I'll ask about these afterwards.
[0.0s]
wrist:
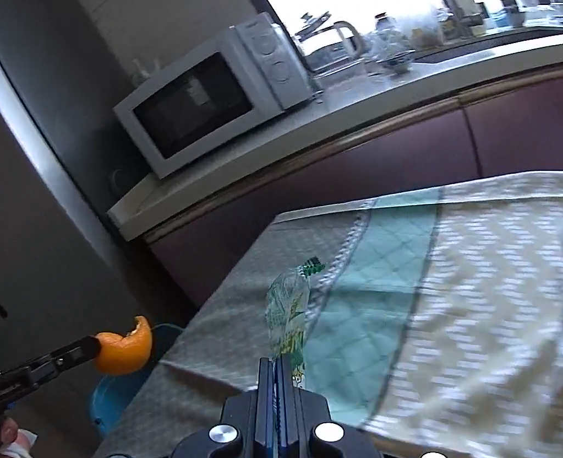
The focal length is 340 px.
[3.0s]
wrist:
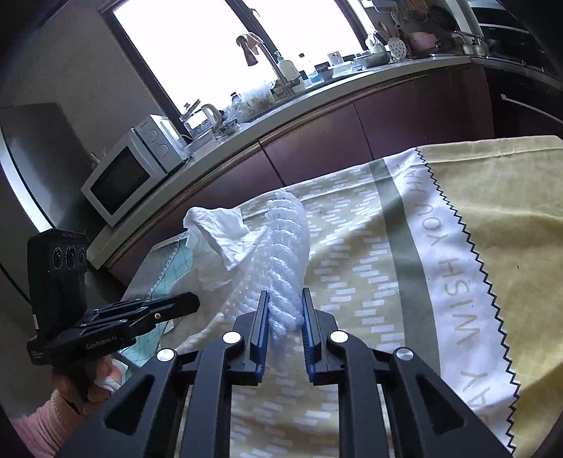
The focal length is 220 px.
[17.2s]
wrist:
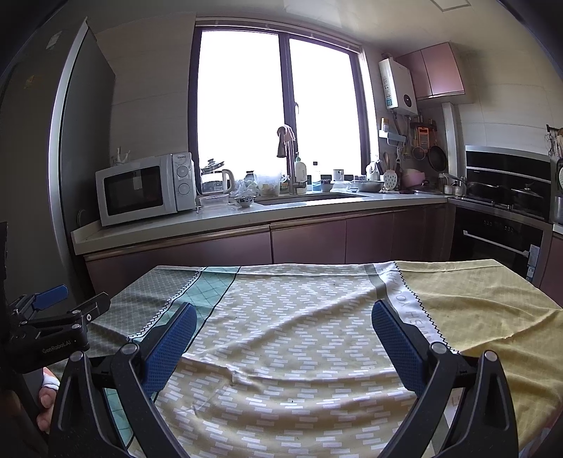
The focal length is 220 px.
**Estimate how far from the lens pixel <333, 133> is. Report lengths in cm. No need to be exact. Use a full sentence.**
Relative to the camera, pixel <333, 133> sits at a depth of 156cm.

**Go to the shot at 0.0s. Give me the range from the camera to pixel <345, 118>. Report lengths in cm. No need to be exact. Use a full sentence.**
The camera is separated from pixel <345, 118> by 58cm.

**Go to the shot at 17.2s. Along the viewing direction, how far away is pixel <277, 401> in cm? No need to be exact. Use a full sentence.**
Pixel <277, 401> is at a depth of 17cm.

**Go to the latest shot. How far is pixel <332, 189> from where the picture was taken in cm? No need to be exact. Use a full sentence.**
The image puts pixel <332, 189> at a depth of 144cm.

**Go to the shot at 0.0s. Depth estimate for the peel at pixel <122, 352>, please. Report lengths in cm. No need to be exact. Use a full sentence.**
From where the picture was taken, the peel at pixel <122, 352> is about 26cm away.

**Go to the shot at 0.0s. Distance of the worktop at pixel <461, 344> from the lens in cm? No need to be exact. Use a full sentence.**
Relative to the camera, the worktop at pixel <461, 344> sits at a depth of 19cm.

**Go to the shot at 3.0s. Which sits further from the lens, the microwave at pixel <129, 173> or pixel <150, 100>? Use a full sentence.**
For pixel <150, 100> versus the microwave at pixel <129, 173>, the deeper object is pixel <150, 100>.

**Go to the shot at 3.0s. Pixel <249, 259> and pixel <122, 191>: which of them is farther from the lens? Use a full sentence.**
Looking at pixel <249, 259> and pixel <122, 191>, the one further back is pixel <122, 191>.

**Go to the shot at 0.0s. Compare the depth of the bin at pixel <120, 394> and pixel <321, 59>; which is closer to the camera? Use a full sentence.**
Checking the bin at pixel <120, 394> against pixel <321, 59>, the one with less depth is the bin at pixel <120, 394>.

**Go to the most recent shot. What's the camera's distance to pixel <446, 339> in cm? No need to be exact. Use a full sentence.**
The distance between the lens and pixel <446, 339> is 21cm.

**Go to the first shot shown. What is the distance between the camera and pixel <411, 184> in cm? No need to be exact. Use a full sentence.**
Along the camera's viewing axis, pixel <411, 184> is 63cm out.

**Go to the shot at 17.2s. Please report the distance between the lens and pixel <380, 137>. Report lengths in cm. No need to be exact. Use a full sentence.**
The depth at pixel <380, 137> is 154cm.

